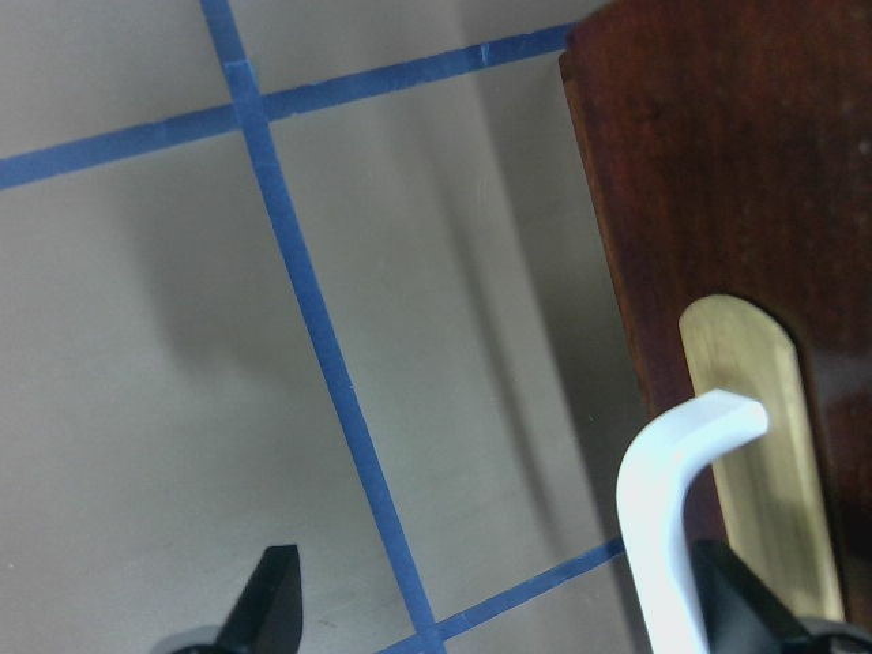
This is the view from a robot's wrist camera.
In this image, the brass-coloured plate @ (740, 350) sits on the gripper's right.
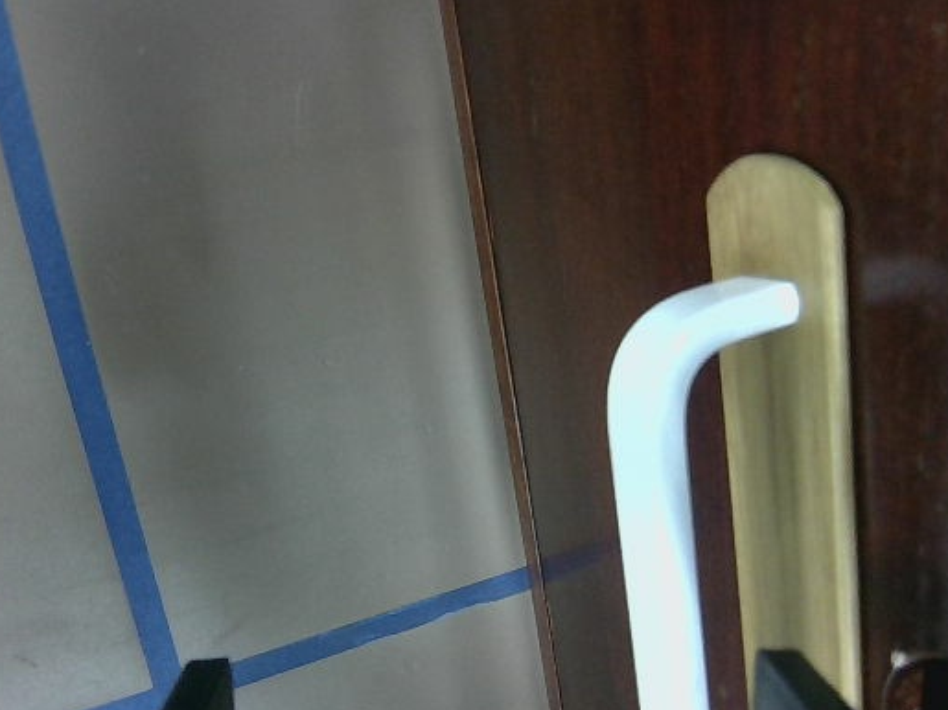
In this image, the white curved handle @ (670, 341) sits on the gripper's right.
